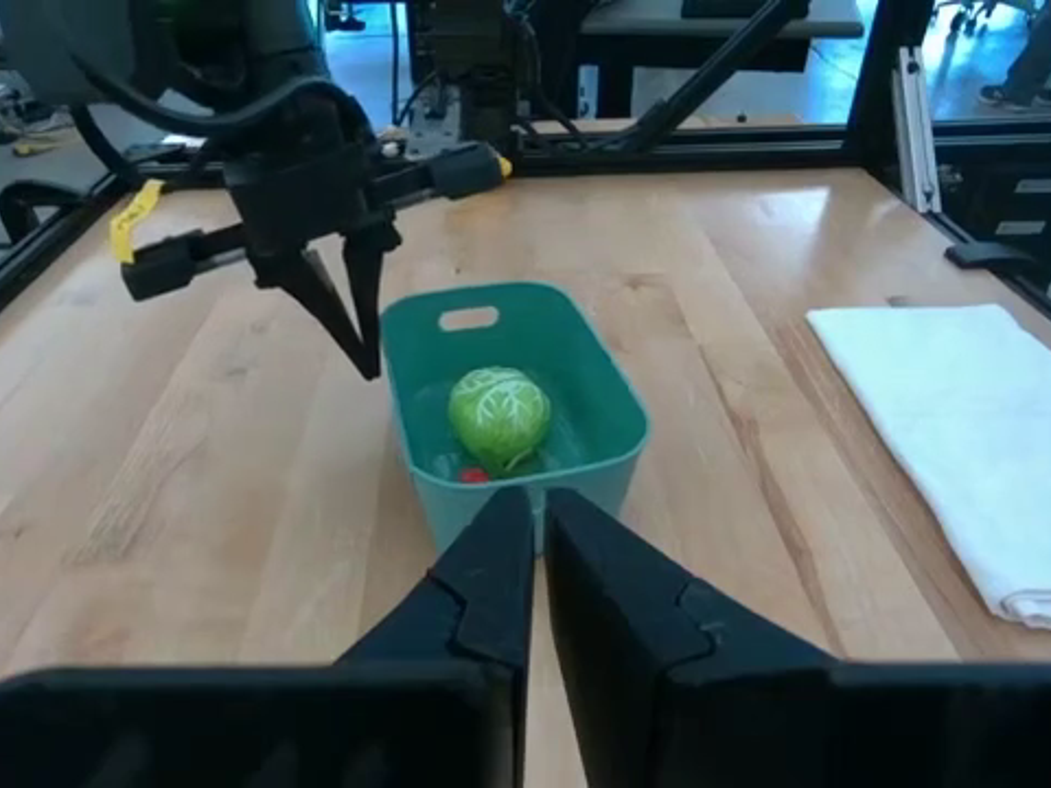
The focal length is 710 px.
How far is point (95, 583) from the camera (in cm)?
30.4
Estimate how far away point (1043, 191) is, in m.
0.678
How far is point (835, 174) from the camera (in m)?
0.645
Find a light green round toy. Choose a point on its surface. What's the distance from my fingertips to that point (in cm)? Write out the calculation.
Where the fingertips would meet: pixel (542, 525), depth: about 11.0 cm
Light green round toy: pixel (498, 408), depth: about 32.3 cm
Forward = object depth - fingertip depth = 32.3 - 11.0 = 21.3 cm
Right of the fingertips: about 0.0 cm
Down from the fingertips: about -1.6 cm
Distance = sqrt(forward^2 + right^2 + down^2) = sqrt(21.3^2 + 0.0^2 + (-1.6)^2) = 21.4 cm
